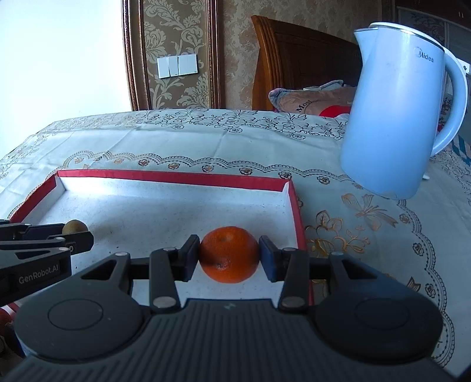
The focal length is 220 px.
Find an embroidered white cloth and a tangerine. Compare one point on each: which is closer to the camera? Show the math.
Embroidered white cloth: pixel (161, 145), depth ≈ 37.4 cm
Tangerine: pixel (229, 256), depth ≈ 11.9 cm
Comparison: 11.9 < 37.4
Closer to the camera: tangerine
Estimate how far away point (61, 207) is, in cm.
23.5
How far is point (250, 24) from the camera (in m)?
0.920
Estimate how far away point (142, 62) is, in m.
0.720
